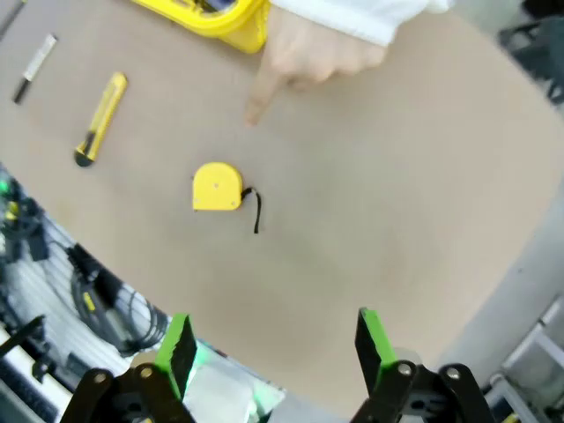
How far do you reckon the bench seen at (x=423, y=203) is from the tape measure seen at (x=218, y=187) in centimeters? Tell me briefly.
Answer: Around 22.6 cm, point to point.
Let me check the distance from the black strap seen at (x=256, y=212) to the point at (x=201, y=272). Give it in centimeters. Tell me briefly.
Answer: Roughly 10.4 cm in a straight line.
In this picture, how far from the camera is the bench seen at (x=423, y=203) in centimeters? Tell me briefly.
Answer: Roughly 33.2 cm from the viewpoint.
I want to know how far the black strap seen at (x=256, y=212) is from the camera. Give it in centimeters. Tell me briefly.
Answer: The camera is 35.9 cm from the black strap seen at (x=256, y=212).
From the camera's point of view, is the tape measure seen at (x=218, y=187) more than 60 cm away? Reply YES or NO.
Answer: NO.
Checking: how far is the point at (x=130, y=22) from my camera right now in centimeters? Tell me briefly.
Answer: 32.6 cm, roughly.
